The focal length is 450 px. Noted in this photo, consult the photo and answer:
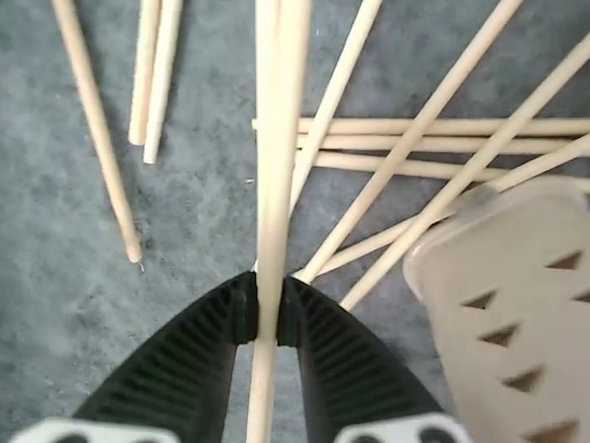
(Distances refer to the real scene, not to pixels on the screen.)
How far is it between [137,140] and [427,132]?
0.107 meters

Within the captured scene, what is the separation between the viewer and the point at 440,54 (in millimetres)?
156

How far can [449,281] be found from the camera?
0.160 meters

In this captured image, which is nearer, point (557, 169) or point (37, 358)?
point (557, 169)

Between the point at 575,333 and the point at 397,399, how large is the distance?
2.23 inches

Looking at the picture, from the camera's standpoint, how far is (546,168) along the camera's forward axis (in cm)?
16.4

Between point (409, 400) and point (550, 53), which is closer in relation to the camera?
point (409, 400)

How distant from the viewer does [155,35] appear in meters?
0.155

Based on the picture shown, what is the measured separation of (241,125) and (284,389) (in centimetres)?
12.9

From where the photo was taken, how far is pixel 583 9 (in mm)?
148

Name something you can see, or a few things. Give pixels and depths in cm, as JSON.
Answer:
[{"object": "beige perforated basket", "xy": [512, 286], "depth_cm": 13.7}]

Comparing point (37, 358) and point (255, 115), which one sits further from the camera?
point (37, 358)

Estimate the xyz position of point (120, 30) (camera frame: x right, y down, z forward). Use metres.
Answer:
(-0.060, -0.066, 0.156)

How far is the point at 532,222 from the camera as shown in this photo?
152mm

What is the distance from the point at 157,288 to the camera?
0.199 meters

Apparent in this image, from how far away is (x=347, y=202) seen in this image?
18.0 cm

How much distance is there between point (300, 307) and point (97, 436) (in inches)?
2.35

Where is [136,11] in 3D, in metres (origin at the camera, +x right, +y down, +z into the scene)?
(-0.054, -0.071, 0.153)
